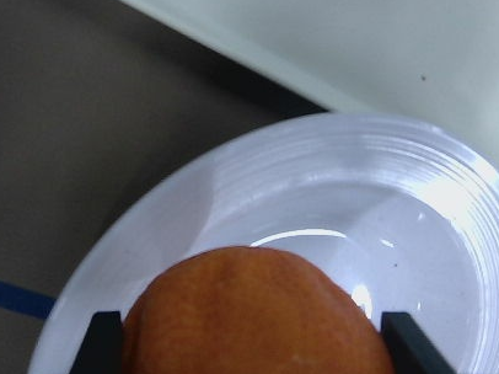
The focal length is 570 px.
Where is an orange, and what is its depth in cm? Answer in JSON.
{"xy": [263, 341], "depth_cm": 12.0}
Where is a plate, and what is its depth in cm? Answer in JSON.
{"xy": [423, 204], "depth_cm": 22.4}
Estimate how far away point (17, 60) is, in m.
0.190
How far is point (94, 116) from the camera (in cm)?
20.3
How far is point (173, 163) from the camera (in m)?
0.217
